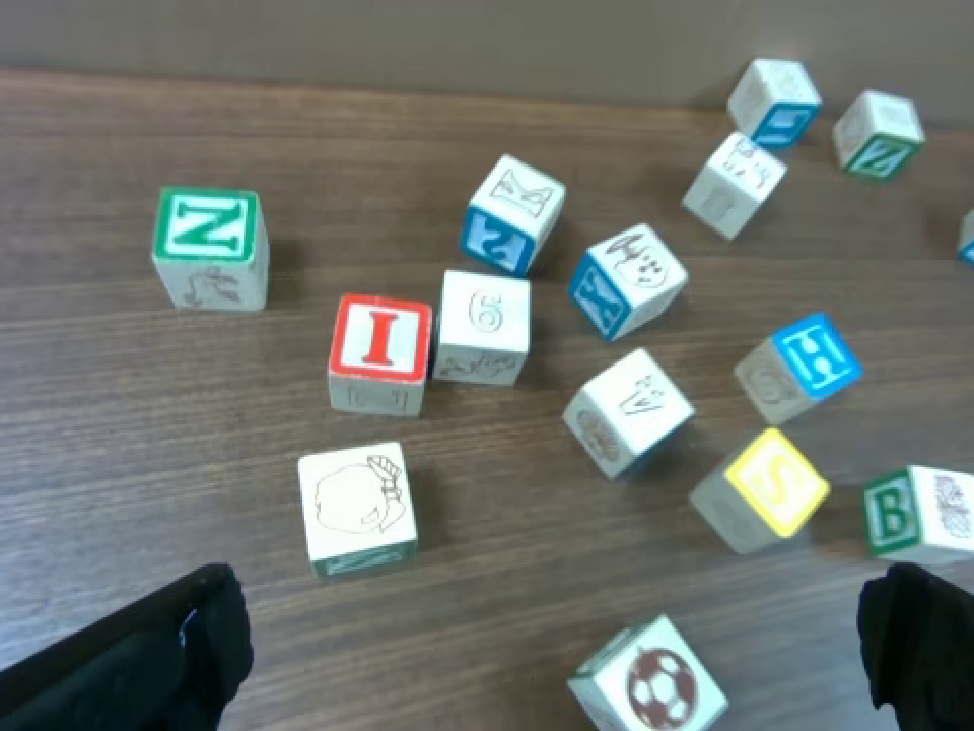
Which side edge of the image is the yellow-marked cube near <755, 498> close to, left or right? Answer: right
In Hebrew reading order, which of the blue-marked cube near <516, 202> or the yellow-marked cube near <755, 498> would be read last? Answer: the blue-marked cube
